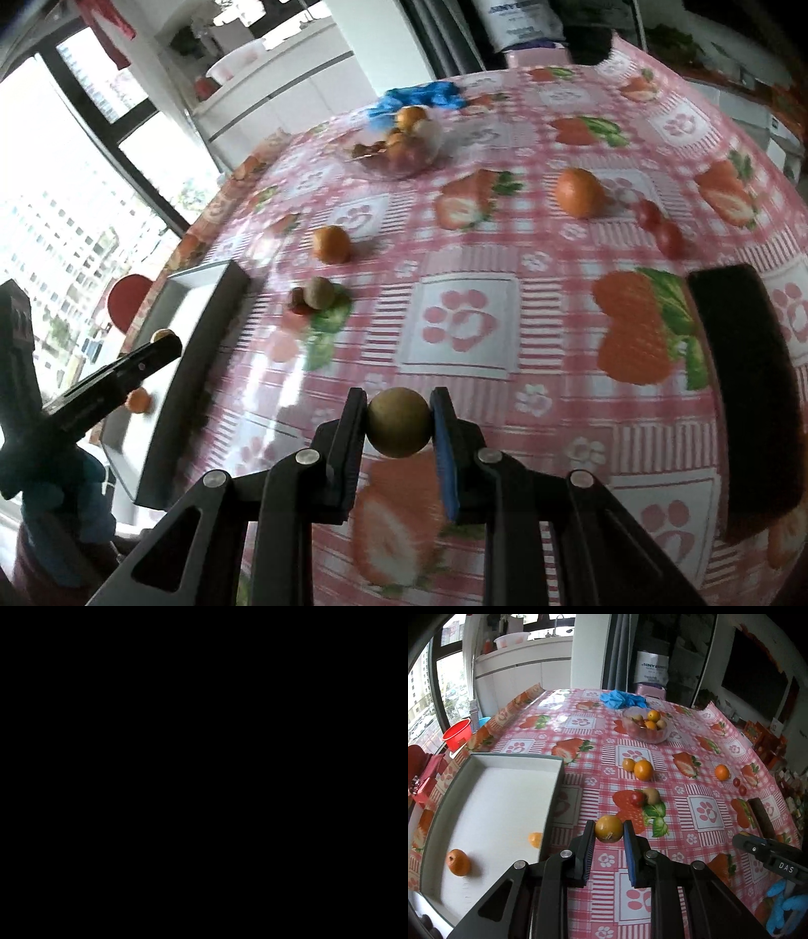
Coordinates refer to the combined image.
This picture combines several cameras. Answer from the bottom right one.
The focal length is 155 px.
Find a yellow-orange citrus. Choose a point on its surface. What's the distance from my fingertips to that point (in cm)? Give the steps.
Where the fingertips would meet: pixel (609, 825), depth ≈ 13.1 cm
Yellow-orange citrus: pixel (608, 828), depth ≈ 10.7 cm
Forward = object depth - fingertip depth = 10.7 - 13.1 = -2.4 cm
Right of the fingertips ≈ 0.0 cm
Down from the fingertips ≈ -0.4 cm
Total distance = √(forward² + right² + down²) = √((-2.4)² + 0.0² + (-0.4)²) = 2.4 cm
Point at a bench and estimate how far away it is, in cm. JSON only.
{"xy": [703, 811], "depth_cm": 22.9}
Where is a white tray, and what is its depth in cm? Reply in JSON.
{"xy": [503, 804], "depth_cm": 19.3}
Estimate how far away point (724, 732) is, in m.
0.447
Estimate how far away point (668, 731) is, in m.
0.320
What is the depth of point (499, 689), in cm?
102.9
